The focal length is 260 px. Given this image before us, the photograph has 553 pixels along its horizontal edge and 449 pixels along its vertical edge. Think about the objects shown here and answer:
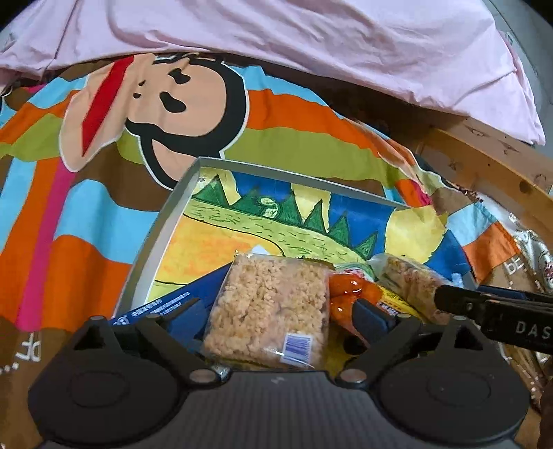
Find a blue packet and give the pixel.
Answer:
(166,304)

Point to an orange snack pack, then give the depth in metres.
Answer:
(349, 294), 0.191 metres

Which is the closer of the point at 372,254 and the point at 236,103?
the point at 372,254

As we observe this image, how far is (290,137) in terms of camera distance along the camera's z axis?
354 millimetres

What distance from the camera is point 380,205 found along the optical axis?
0.333 metres

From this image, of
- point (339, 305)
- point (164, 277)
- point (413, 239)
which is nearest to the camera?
point (339, 305)

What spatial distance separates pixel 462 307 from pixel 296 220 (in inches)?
8.09

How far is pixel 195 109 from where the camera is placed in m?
0.321

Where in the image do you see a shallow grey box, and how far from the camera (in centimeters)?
(162, 235), 21.9 centimeters

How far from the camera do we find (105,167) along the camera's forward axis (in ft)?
0.673

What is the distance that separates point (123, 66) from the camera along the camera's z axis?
0.296 metres

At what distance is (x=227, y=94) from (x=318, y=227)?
0.831 feet

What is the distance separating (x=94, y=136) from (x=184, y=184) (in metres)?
0.135

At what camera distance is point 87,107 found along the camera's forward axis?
0.816 feet

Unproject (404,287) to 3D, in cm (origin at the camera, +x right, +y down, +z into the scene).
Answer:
(11.5, 4.4, 21.2)

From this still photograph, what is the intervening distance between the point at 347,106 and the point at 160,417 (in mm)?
747

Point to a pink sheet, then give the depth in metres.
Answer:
(311, 41), 0.391 metres

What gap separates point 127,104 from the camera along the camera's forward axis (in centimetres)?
26.8

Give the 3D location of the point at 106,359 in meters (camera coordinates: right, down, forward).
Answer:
(-0.050, 0.035, 0.056)

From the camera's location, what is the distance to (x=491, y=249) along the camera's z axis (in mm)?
289

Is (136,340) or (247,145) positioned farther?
(247,145)
